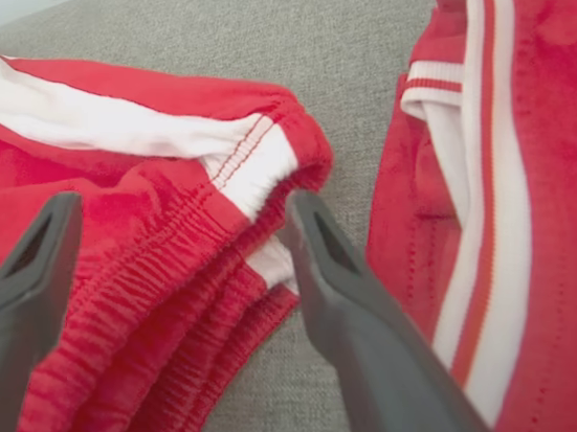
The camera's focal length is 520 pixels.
Pick the farther one: point [240, 7] or the bunched waistband located at [158, 280].
(A) the bunched waistband located at [158, 280]
(B) point [240, 7]
(B)
Range to point [177, 230]?
(A) 0.43 metres
(B) 0.12 metres
(C) 0.81 metres
(D) 0.23 metres
(B)
Can you tell how far point [180, 427] is from the camera?
(A) 0.04 metres
(B) 0.24 metres
(C) 0.13 metres
(D) 0.07 metres
(C)
